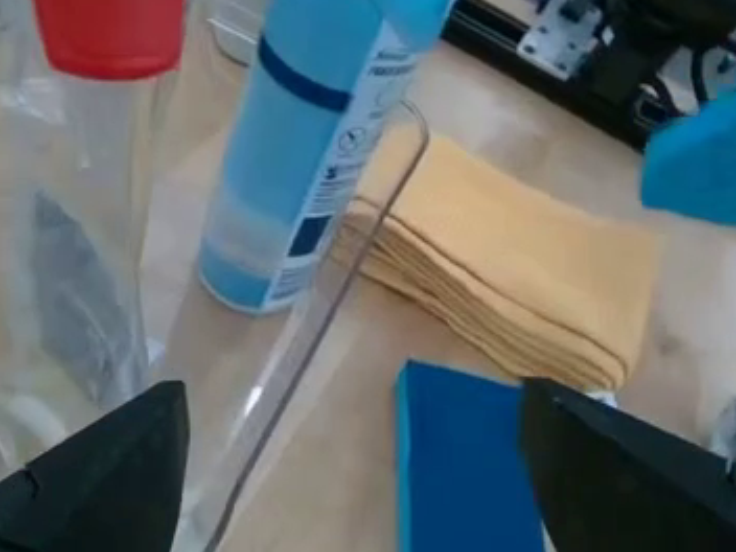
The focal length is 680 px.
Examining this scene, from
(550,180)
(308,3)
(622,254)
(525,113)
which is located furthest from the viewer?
(525,113)

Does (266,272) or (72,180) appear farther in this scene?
(266,272)

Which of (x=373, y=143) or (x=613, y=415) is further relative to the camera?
(x=373, y=143)

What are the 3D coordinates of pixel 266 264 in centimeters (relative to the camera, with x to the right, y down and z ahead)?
(-4.6, -0.5, 30.1)

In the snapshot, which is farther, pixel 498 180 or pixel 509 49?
pixel 509 49

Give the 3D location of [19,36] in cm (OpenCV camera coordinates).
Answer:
(-5.0, -3.4, 9.1)

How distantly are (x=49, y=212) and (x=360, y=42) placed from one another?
13.9 cm

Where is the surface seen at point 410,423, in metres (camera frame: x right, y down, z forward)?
(0.018, 0.067, 0.312)

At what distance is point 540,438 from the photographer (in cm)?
10.3

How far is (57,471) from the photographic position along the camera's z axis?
0.230 ft

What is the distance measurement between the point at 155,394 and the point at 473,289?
281mm

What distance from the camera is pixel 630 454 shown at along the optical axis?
8.1cm

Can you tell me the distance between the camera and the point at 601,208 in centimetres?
52.2

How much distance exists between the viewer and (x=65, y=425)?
0.468ft

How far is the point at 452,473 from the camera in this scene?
0.302m

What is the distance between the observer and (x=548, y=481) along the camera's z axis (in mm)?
100

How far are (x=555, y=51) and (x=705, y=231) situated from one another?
197 mm

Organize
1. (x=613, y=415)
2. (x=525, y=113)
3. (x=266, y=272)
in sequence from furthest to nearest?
(x=525, y=113), (x=266, y=272), (x=613, y=415)

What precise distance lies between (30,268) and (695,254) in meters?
0.506

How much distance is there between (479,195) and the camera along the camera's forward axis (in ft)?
1.374

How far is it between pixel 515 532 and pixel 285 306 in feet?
0.479

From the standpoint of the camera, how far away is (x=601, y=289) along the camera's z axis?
39.3 cm

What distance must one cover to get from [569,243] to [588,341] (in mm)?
74
